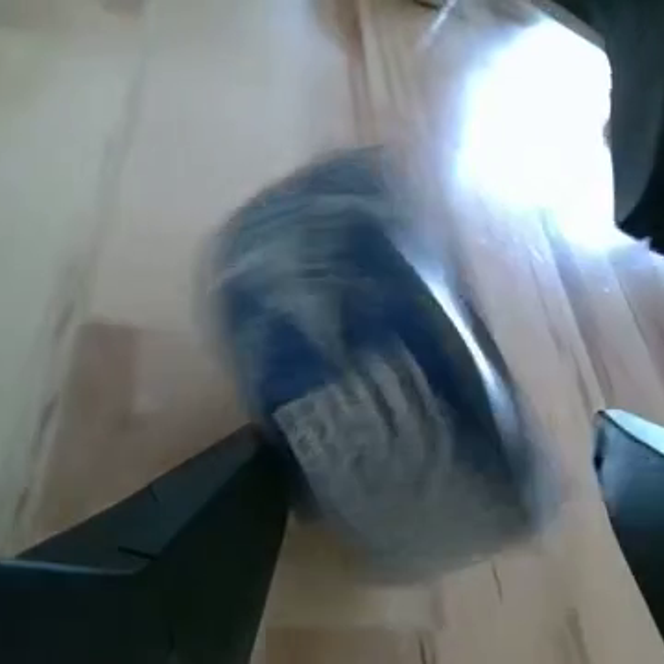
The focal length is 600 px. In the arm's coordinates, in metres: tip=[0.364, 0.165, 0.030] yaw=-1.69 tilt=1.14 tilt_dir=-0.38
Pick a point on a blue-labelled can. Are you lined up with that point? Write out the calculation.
Blue-labelled can: at (375, 434)
Spot straight below the gripper: (453, 435)
Error right in the picture ≈ -0.020 m
Error up in the picture ≈ -0.009 m
Picture right, in the arm's axes = (cos(yaw), sin(yaw)) = (cos(-1.69), sin(-1.69)) = (-0.119, -0.993)
Picture up, in the arm's axes = (-sin(yaw), cos(yaw)) = (0.993, -0.119)
Move = error right × picture right + error up × picture up = -0.020 × (-0.119, -0.993) + (-0.009) × (0.993, -0.119) = (-0.007, 0.021) m
Goal = tip + move = (0.364, 0.165) + (-0.007, 0.021) = (0.357, 0.186) m
Distance to move = √((-0.007)² + 0.021²) = 0.022 m
Lined up (within 0.02 m)? 0.022 ≥ 0.02, so no
